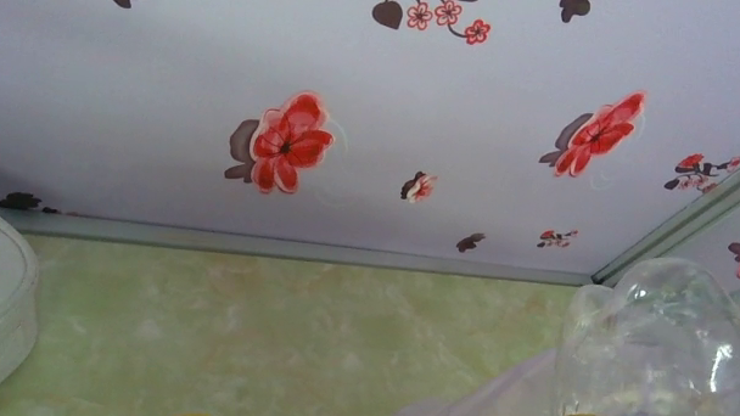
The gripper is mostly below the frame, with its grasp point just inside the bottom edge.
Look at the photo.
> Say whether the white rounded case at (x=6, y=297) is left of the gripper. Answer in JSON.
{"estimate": true}
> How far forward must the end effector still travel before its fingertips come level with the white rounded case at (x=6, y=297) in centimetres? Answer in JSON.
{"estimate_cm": 15.6}
